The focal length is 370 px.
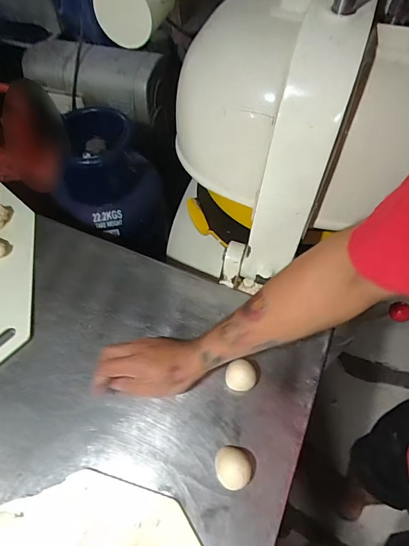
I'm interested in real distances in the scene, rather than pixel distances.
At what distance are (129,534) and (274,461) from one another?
19.5cm

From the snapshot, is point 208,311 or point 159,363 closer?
point 159,363

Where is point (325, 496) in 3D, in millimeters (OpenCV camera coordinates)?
(381, 701, 1151)

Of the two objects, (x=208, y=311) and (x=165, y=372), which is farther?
(x=208, y=311)

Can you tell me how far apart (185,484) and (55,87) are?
1.076 m

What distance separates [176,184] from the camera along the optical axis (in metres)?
1.068

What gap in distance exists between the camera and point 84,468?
1.520 ft

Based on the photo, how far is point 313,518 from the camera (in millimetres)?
1114

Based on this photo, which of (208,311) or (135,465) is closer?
(135,465)

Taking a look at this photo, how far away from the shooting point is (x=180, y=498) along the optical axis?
0.453 metres

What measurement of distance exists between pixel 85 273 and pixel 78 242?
6.8 cm

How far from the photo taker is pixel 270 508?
452 mm

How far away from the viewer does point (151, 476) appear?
465 mm

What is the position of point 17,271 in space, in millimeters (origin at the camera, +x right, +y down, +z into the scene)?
(-315, -3, 613)

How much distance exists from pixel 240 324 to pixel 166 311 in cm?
17.9

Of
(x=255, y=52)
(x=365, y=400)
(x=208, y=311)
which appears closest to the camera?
(x=255, y=52)

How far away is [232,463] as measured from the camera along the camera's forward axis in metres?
0.456

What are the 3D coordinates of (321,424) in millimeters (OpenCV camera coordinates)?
(402, 519, 1251)

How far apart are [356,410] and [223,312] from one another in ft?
3.045

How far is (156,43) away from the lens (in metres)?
0.992

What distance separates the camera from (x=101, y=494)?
1.474 ft

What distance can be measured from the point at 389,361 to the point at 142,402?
115.6cm

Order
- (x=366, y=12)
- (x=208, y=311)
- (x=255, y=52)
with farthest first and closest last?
1. (x=208, y=311)
2. (x=255, y=52)
3. (x=366, y=12)
